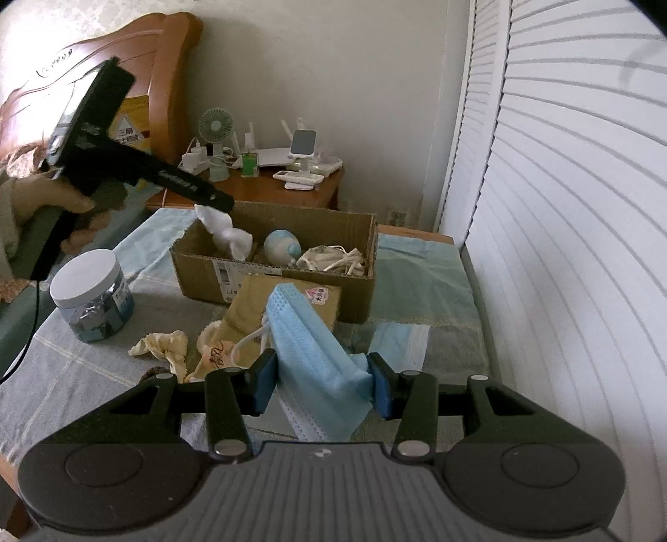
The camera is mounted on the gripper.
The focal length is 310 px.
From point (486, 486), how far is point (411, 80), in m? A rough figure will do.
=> 0.99 meters
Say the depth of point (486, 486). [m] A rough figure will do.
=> 0.04 meters
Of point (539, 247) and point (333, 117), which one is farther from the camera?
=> Point (333, 117)
